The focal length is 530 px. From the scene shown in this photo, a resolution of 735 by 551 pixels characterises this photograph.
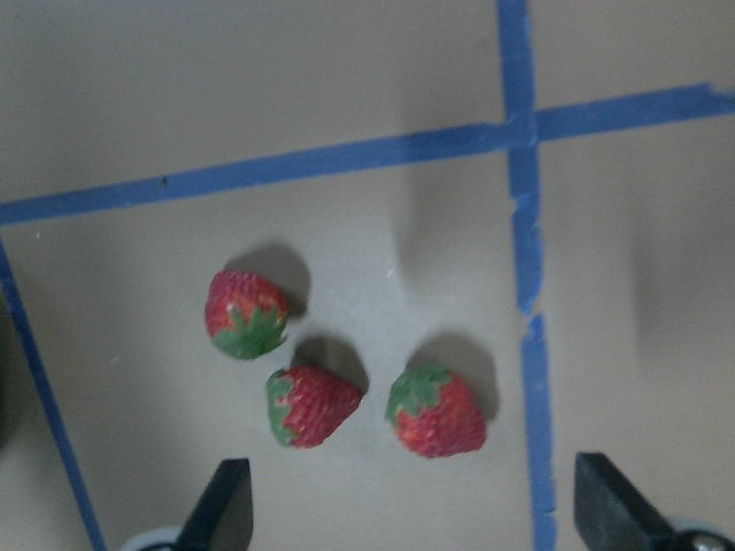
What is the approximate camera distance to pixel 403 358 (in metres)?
0.21

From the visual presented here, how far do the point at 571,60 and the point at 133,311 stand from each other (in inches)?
7.93

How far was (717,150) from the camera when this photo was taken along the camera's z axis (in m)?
0.16

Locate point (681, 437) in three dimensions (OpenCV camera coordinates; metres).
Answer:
(0.113, 0.058, 0.191)

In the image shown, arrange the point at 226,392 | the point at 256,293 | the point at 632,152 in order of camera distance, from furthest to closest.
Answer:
the point at 226,392
the point at 256,293
the point at 632,152

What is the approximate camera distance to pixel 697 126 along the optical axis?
0.16 meters

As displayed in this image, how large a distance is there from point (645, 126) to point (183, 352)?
201mm

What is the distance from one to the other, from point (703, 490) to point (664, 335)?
64 mm

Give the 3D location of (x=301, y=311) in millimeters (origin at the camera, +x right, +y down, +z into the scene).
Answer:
(-27, 14, 217)

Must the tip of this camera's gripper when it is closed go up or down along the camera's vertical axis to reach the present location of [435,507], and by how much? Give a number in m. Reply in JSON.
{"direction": "down", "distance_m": 0.041}

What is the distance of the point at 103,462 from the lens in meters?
0.27

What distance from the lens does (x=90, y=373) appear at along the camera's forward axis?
0.26m

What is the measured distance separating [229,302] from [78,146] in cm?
9.9

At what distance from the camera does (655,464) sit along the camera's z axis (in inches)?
7.75

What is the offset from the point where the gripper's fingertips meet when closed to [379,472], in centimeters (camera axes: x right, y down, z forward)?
(-0.8, 2.7, 7.0)

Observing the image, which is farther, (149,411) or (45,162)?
(149,411)

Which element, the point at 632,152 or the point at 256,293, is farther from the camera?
the point at 256,293

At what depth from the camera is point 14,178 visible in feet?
0.77

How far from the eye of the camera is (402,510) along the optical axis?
233mm

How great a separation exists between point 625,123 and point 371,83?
0.08 meters

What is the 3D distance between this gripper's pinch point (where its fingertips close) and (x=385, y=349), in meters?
0.06

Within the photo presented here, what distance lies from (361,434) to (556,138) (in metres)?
0.14

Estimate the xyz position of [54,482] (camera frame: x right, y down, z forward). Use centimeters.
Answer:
(-17.1, 11.2, 28.8)

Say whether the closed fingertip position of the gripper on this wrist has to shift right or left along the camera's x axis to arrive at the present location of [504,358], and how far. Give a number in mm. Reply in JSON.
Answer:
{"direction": "right", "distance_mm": 39}

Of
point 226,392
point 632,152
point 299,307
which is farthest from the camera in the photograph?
point 226,392

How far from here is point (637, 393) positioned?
19.0 centimetres

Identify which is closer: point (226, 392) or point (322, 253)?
point (322, 253)
